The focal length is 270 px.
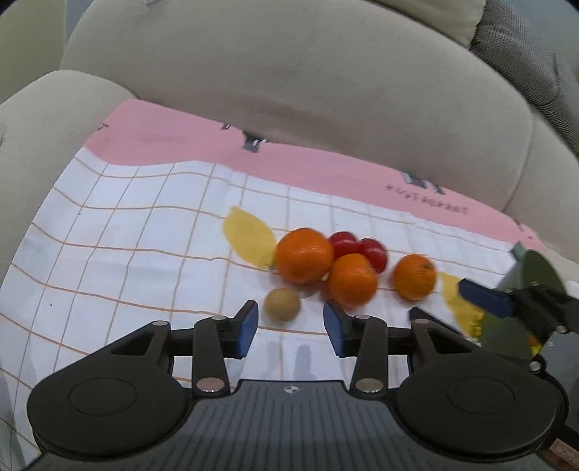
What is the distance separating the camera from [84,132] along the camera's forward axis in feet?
0.838

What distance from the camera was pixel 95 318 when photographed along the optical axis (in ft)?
0.550

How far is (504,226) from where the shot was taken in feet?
1.361

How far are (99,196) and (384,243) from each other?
324 millimetres

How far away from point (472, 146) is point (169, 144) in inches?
19.84

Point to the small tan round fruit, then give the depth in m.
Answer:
(281,304), 0.191 m

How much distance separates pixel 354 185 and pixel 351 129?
11.1cm

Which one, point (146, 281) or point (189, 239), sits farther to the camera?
point (189, 239)

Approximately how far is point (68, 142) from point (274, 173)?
0.272 metres

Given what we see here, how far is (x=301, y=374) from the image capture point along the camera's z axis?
179 millimetres

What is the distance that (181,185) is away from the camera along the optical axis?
0.848 ft

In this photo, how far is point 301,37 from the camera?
31.5cm

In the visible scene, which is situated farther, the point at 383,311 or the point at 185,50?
the point at 185,50

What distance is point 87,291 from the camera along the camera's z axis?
0.180 meters

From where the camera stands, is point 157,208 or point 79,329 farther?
point 157,208

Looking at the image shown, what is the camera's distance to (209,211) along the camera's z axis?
9.72 inches

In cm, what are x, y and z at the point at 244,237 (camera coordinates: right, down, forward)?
(-4.2, -0.5, 24.1)

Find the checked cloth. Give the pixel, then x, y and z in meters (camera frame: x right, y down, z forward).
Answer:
(145, 236), at (-0.131, -0.006, 0.219)

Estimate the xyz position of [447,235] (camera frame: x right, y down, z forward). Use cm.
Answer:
(21.6, -1.0, 33.1)
